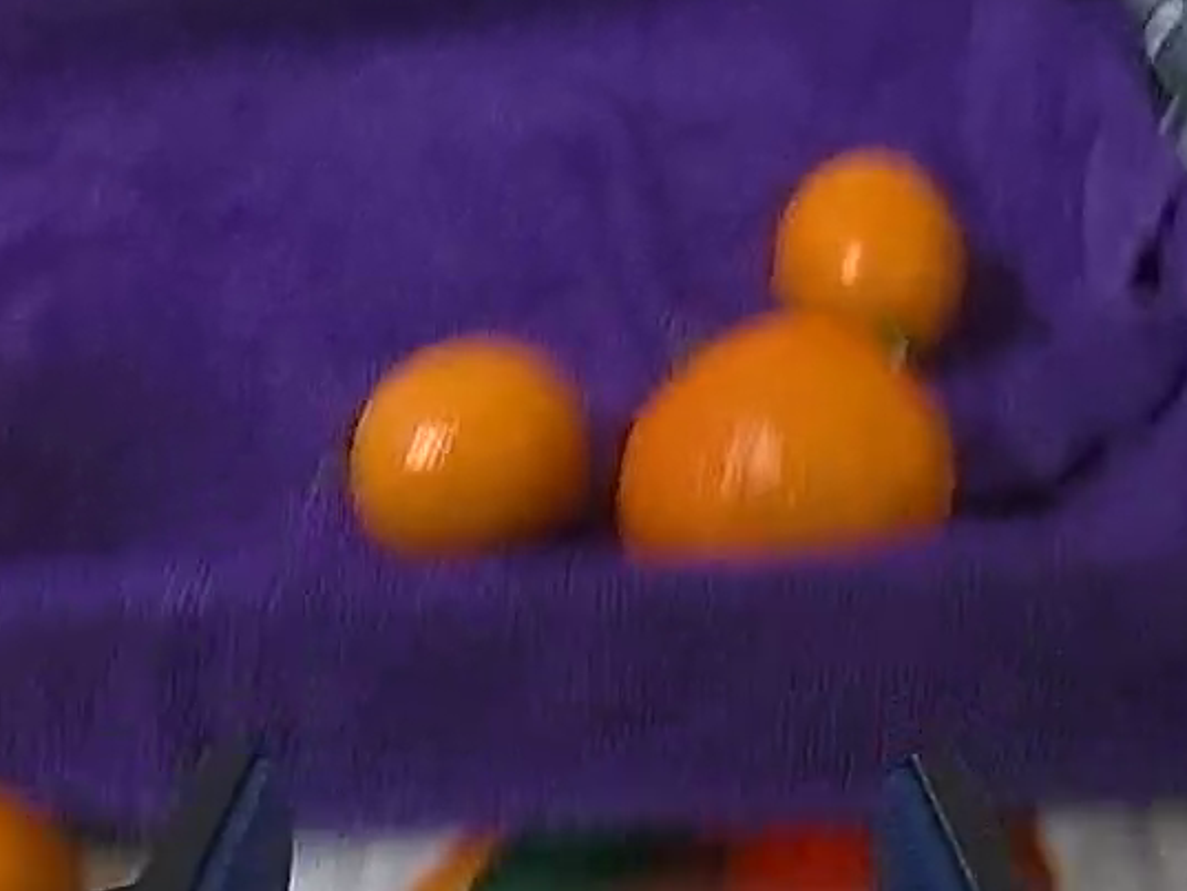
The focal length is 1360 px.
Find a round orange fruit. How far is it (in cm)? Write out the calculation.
Location: (790, 434)
Edge pixels: (627, 445), (942, 419)
Apparent size = sqrt((942 - 627)^2 + (445 - 419)^2) = 316 px
Physical size ≈ 4.0 cm
Depth = focal length * physical size / apparent size = 1360 * 4.0 / 316 = 17.2 cm
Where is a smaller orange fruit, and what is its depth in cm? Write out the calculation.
Location: (469, 443)
Edge pixels: (349, 460), (586, 430)
Apparent size = sqrt((586 - 349)^2 + (460 - 430)^2) = 239 px
Physical size ≈ 3.3 cm
Depth = focal length * physical size / apparent size = 1360 * 3.3 / 239 = 18.8 cm
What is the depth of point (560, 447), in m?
0.186
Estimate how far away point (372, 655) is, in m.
0.155
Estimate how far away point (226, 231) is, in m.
0.270
